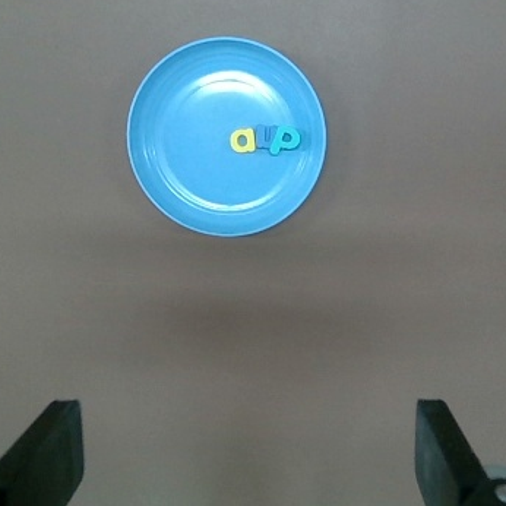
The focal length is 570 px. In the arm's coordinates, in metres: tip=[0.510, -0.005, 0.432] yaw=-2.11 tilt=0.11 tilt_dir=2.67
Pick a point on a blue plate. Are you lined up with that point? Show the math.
Blue plate: pixel (225, 125)
Going straight down, the gripper lands at: (273, 176)
Gap right in the image ≈ -0.047 m
Gap up in the image ≈ 0.053 m
Image right, in the arm's axes = (cos(yaw), sin(yaw)) = (cos(-2.11), sin(-2.11)) = (-0.513, -0.858)
Image up, in the arm's axes = (-sin(yaw), cos(yaw)) = (0.858, -0.513)
Move = gap right × image right + gap up × image up = -0.047 × (-0.513, -0.858) + 0.053 × (0.858, -0.513) = (0.070, 0.013) m
Goal = tip + move = (0.510, -0.005) + (0.070, 0.013) = (0.580, 0.008) m
Length of the move = √(0.070² + 0.013²) = 0.071 m
Lined up (within 0.02 m)? 0.071 ≥ 0.02, so no
